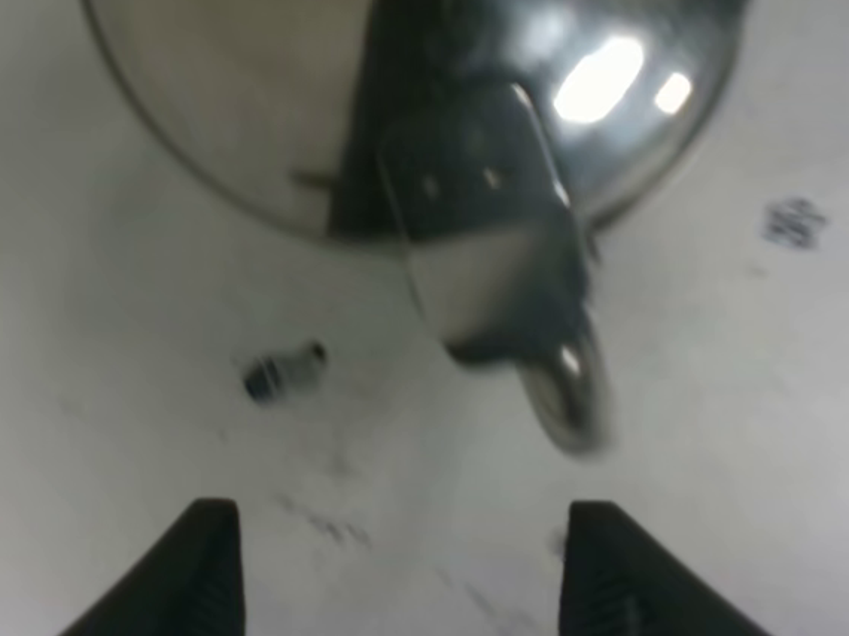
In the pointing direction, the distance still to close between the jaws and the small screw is 7.6 cm.
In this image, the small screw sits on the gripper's left.
